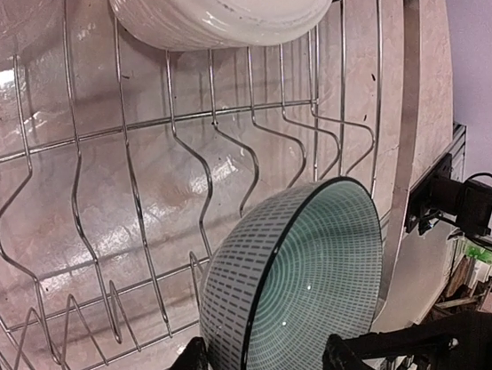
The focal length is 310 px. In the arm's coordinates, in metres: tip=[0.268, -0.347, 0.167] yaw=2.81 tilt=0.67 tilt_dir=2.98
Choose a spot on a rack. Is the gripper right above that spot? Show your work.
Rack: at (28, 349)
Going straight down, the gripper lands at: (127, 208)
Offset right in the image ≈ -0.115 m
Offset up in the image ≈ -0.095 m
Image right, in the arm's axes = (cos(yaw), sin(yaw)) = (cos(2.81), sin(2.81)) = (-0.946, 0.326)
Image up, in the arm's axes = (-sin(yaw), cos(yaw)) = (-0.326, -0.946)
Move = offset right × image right + offset up × image up = -0.115 × (-0.946, 0.326) + (-0.095) × (-0.326, -0.946) = (0.140, 0.052) m
Target = tip + move = (0.268, -0.347) + (0.140, 0.052) = (0.408, -0.295) m
Length of the move = √(0.140² + 0.052²) = 0.149 m
Lined up (within 0.02 m)? 0.149 ≥ 0.02, so no
